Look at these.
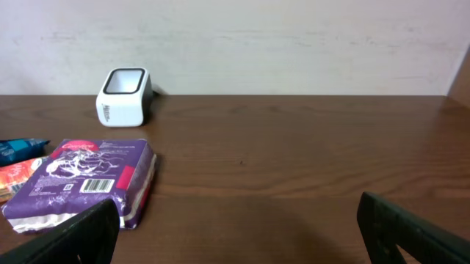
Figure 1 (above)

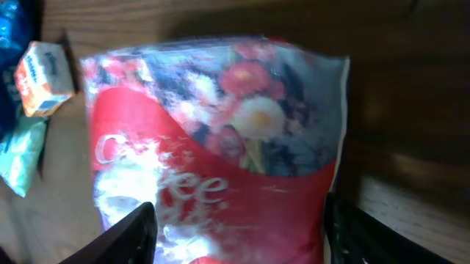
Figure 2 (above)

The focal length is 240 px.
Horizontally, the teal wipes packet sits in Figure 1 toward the left.
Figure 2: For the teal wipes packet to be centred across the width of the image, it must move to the right.
